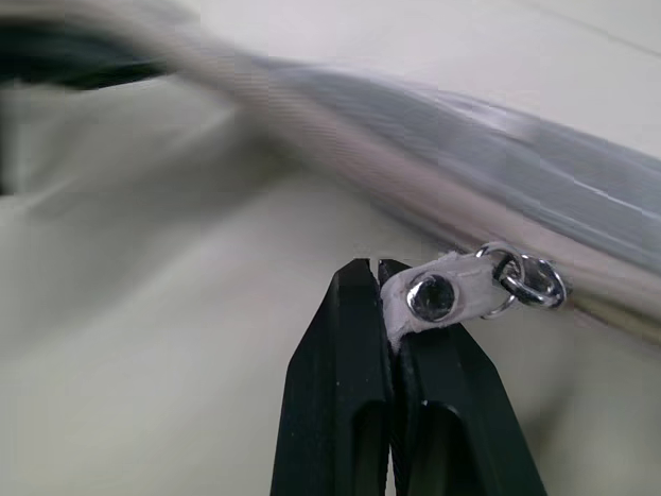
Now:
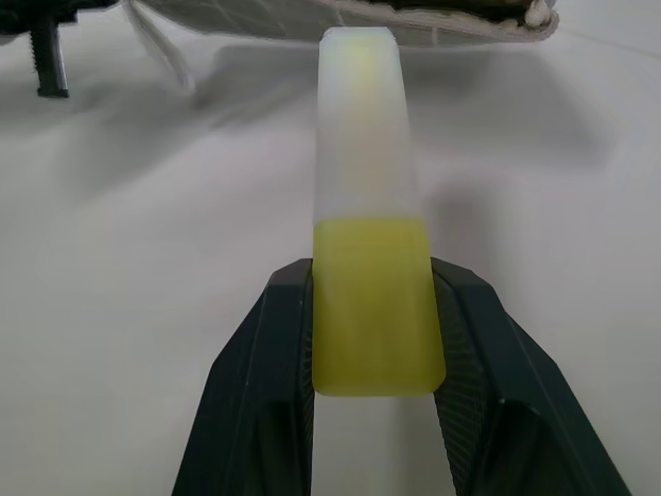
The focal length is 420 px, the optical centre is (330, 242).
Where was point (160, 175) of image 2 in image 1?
[228, 325]
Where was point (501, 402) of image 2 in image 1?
on the gripper
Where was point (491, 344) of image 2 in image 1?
on the gripper
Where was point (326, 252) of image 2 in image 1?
moved
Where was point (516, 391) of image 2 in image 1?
on the gripper
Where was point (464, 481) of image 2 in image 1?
on the gripper
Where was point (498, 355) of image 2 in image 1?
on the gripper
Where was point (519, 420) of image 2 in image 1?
on the gripper
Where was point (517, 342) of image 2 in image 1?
on the gripper
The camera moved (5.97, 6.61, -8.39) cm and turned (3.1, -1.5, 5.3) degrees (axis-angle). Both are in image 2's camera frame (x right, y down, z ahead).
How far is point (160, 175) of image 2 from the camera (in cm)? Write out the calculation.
Match in image 1: (228, 325)
Lens distortion: small
Corrected for the turn = (228, 325) rotated by (-3.1, 1.5, -5.3) degrees = (248, 357)
Parallax in y = 357 - 175 = 182 px
Pixels from centre = 357 - 242 = 115 px
Depth = (focal length * move down - pixels from centre * move ahead) / parallax = (420 * 6.61 - 115 * (-8.39)) / 182 = (2776.2 - (-964.85)) / 182 = 3741.05 / 182 = 20.6 cm
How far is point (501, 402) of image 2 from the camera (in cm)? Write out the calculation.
Match in image 1: it moves with the camera, so can't triangulate
Estimated depth ≈ 5.8 cm
